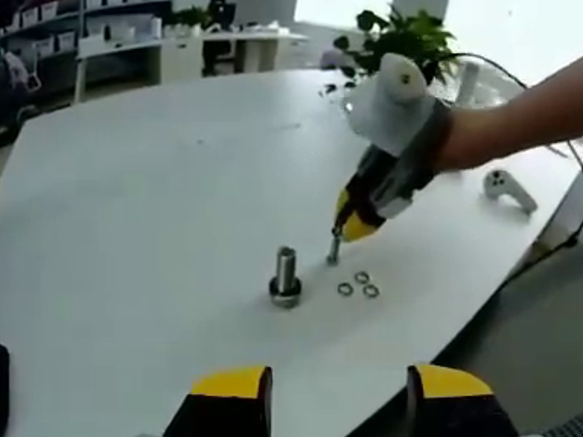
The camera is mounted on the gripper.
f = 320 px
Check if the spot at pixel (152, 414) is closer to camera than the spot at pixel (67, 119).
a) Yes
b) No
a)
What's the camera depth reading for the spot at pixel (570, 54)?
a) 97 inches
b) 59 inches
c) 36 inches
b)
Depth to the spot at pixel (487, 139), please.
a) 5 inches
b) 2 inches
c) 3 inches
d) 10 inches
d)
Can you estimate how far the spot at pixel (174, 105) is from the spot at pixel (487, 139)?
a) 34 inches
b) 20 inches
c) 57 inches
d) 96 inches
a)
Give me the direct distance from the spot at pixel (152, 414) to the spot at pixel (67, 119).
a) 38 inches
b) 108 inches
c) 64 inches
a)
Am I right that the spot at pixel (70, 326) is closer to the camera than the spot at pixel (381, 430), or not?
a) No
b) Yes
a)
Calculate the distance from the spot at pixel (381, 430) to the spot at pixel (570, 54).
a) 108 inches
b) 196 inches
a)
